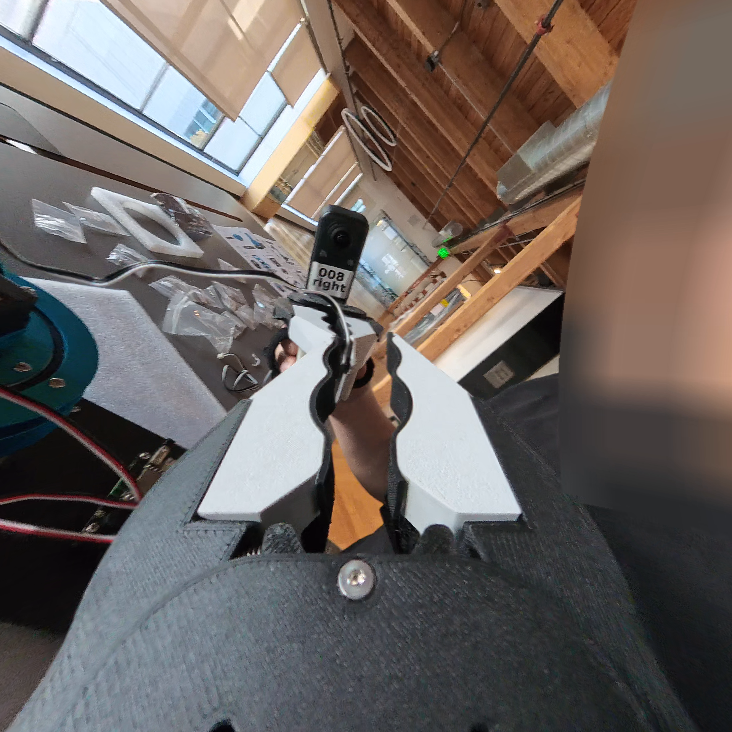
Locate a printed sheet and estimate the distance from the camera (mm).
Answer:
(257, 253), 840 mm

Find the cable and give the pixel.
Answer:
(192,271)

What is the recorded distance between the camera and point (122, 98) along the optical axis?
3531 millimetres

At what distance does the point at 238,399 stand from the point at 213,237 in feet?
1.67

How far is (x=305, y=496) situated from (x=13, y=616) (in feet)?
0.62

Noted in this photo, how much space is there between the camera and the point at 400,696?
0.129 ft

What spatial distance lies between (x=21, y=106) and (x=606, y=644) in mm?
861

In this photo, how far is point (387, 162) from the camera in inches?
160.75

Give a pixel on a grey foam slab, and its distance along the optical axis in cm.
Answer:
(134, 356), 30.4 cm

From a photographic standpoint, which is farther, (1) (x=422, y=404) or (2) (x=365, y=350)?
(2) (x=365, y=350)

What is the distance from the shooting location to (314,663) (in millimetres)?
42

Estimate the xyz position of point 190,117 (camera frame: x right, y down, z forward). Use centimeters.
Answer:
(-248.6, -352.3, 434.9)

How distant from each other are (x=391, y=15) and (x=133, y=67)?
3205mm

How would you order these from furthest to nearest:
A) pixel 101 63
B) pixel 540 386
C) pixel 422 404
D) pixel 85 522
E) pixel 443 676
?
pixel 101 63 → pixel 540 386 → pixel 85 522 → pixel 422 404 → pixel 443 676

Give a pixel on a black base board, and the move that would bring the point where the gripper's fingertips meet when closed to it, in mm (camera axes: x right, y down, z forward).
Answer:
(51, 475), offset (-192, 82, 36)

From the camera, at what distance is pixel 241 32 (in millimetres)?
3797

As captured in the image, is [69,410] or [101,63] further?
[101,63]

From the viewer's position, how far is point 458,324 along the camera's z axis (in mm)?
2975

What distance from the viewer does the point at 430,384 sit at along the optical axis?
10.0 cm

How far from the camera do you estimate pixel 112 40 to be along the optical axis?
10.038ft

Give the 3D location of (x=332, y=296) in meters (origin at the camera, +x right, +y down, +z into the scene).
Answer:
(-0.034, -0.070, 0.307)
